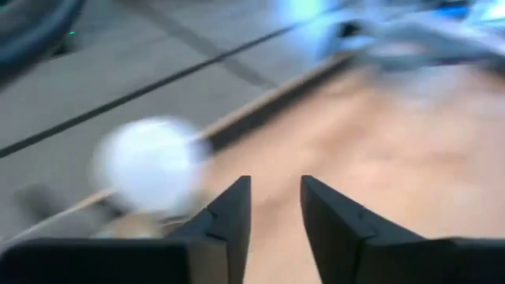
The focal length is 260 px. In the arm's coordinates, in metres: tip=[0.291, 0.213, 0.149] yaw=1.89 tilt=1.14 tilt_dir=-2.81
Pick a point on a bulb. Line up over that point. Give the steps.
Bulb: pixel (150, 165)
Where the gripper would land: below the image
Error right in the image ≈ -0.068 m
Error up in the image ≈ 0.029 m
Image right, in the arm's axes = (cos(yaw), sin(yaw)) = (cos(1.89), sin(1.89)) = (-0.314, 0.949)
Image up, in the arm's axes = (-sin(yaw), cos(yaw)) = (-0.949, -0.314)
Move = error right × image right + error up × image up = -0.068 × (-0.314, 0.949) + 0.029 × (-0.949, -0.314) = (-0.006, -0.074) m
New position = tip + move = (0.291, 0.213) + (-0.006, -0.074) = (0.285, 0.139) m
Length of the move = √((-0.006)² + (-0.074)²) = 0.074 m
Lined up before moving (within 0.02 m)? 0.074 ≥ 0.02, so no
